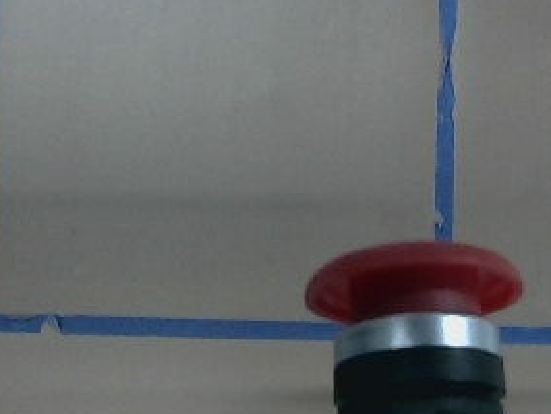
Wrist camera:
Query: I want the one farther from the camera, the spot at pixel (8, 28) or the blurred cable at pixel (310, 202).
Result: I can't spot any blurred cable.
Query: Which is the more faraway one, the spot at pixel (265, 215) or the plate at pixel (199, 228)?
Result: I don't see the plate anywhere in the frame.
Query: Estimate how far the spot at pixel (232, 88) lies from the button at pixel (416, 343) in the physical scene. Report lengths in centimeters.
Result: Approximately 33.2 cm.
